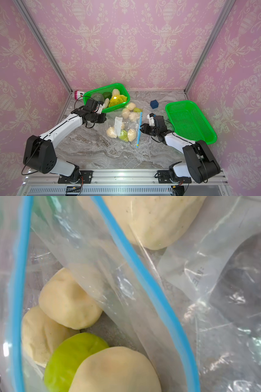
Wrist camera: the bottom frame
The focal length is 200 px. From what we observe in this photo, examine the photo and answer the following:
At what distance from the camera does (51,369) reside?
0.642 feet

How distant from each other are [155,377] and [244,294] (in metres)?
0.084

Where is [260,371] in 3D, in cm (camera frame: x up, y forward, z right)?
(-4.3, 12.1, 7.9)

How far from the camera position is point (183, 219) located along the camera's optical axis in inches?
5.34

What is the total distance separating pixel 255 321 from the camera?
12.5cm

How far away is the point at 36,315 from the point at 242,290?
0.707ft

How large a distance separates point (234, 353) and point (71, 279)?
0.514ft

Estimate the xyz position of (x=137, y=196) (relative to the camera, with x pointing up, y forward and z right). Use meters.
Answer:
(0.056, 0.126, 0.005)

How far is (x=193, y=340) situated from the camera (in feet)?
0.513

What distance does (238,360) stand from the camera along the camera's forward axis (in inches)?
5.15

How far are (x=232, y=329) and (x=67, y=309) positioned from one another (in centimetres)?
14.6

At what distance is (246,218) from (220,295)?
0.165 ft

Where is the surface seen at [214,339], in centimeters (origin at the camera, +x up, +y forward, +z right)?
(-3.0, 14.4, 6.0)

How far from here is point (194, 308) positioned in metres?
0.157

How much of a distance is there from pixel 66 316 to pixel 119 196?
0.122 meters

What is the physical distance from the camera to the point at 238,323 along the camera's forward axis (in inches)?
5.21

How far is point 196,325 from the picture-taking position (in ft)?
0.511

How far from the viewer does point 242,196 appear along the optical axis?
5.31 inches
